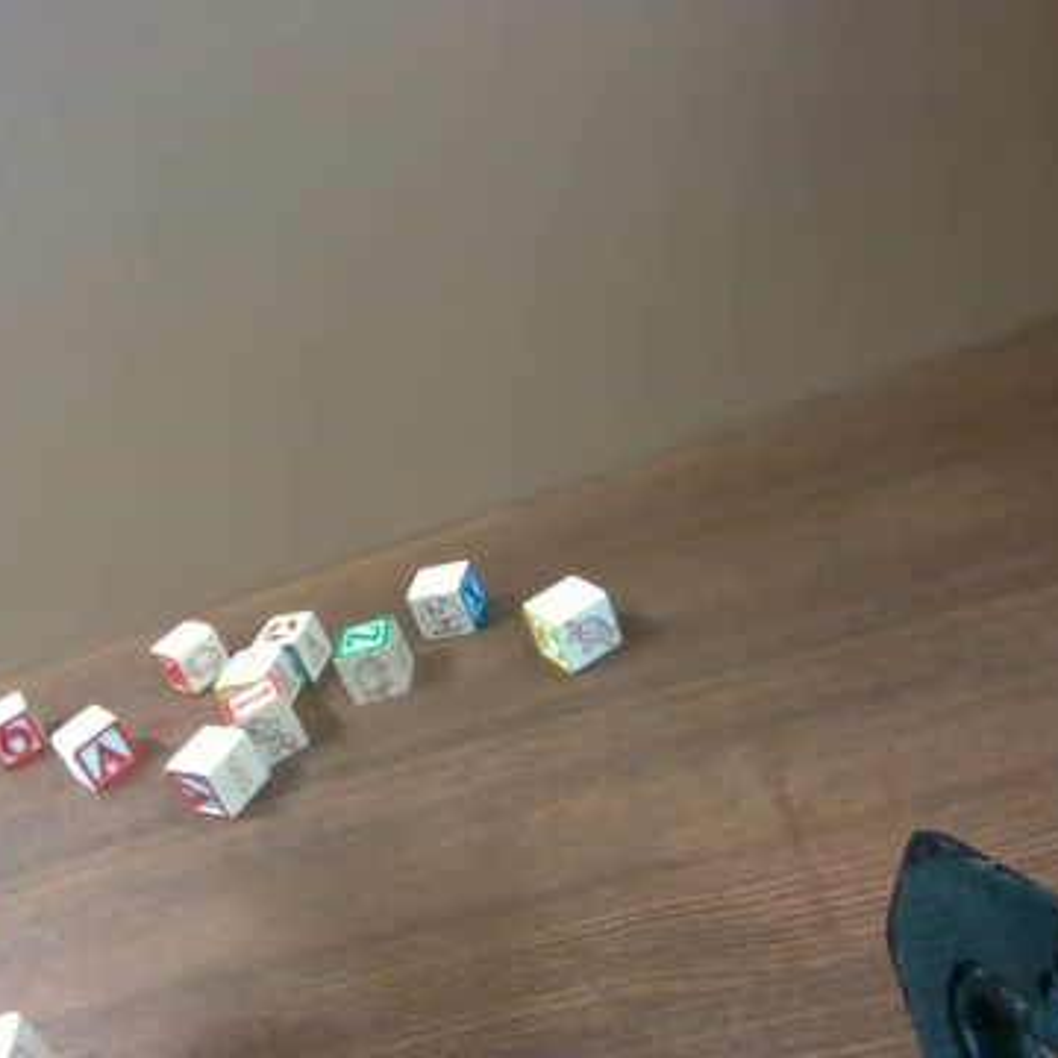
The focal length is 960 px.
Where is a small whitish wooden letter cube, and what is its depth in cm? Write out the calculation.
Pixel: (216, 768)
Endpoints: (187, 804), (249, 742)
Apparent span = √((249 − 187)² + (804 − 742)²) = 88 px
Real span ≈ 4.1 cm
Depth = focal length × real span / apparent span = 960 × 4.1 / 88 = 44.7 cm
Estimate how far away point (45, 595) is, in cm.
67.0
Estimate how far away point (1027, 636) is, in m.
0.36
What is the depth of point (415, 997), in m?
0.32
